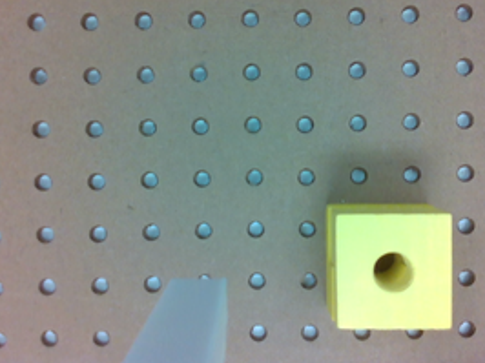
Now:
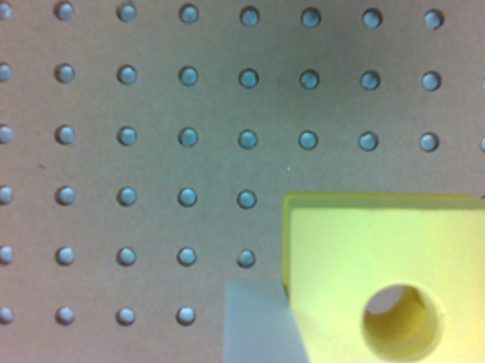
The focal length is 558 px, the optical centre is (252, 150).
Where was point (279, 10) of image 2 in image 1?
[329, 65]
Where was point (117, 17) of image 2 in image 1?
[191, 78]
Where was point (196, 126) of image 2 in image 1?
[260, 168]
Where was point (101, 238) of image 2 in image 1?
[183, 267]
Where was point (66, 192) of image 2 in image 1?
[152, 228]
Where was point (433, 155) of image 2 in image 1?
[467, 185]
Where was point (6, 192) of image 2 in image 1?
[101, 231]
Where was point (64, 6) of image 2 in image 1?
[145, 70]
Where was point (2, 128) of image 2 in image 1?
[96, 176]
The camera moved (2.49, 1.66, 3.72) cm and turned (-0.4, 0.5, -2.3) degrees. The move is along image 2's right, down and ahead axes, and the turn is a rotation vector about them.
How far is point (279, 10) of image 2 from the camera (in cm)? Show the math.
Match in image 1: (329, 65)
Lens distortion: small
With the camera's turn undone = (329, 65) rotated by (0.4, -0.5, 2.3) degrees = (328, 64)
Parallax in y = 64 - 10 = 54 px
Pixels from centre = 64 - 150 = -86 px
Depth = (focal length · move down - pixels from centre · move ahead) / parallax = (558 · 1.66 - (-86) · 3.72) / 54 = (926.28 - (-319.92)) / 54 = 1246.2 / 54 = 23.1 cm
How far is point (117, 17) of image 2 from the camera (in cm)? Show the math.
Match in image 1: (191, 78)
Lens distortion: small
With the camera's turn undone = (191, 78) rotated by (0.4, -0.5, 2.3) degrees = (189, 71)
Parallax in x = 189 - 117 = 72 px
Pixels from centre = 189 - 252 = -63 px
Depth = (focal length · move right - pixels from centre · move ahead) / parallax = (558 · 2.49 - (-63) · 3.72) / 72 = (1389.42 - (-234.36)) / 72 = 1623.78 / 72 = 22.6 cm
